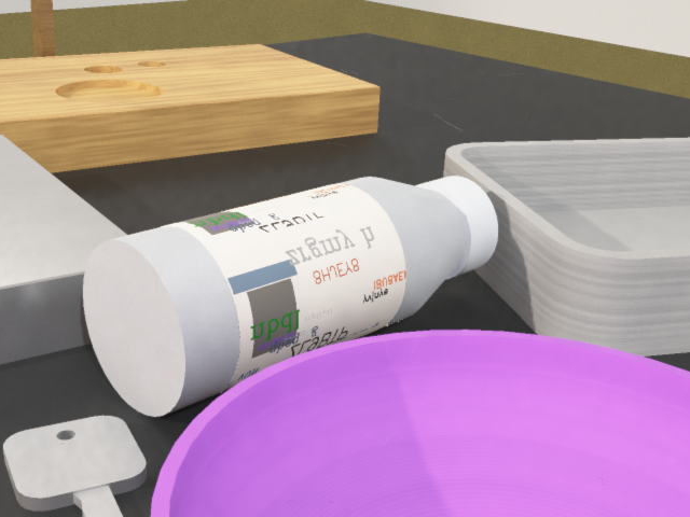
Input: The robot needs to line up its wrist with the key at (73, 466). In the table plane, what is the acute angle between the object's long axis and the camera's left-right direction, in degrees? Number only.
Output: 63
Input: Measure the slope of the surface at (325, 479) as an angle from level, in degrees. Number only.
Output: 35
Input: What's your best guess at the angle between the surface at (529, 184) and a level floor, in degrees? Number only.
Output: 90
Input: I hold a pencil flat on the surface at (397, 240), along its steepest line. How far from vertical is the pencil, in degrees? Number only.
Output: 31
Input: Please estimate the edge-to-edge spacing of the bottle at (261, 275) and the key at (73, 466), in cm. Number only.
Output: 0.7
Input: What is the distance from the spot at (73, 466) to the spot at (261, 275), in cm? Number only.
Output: 5.9
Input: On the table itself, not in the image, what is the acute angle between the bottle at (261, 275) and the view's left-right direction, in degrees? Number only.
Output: 44
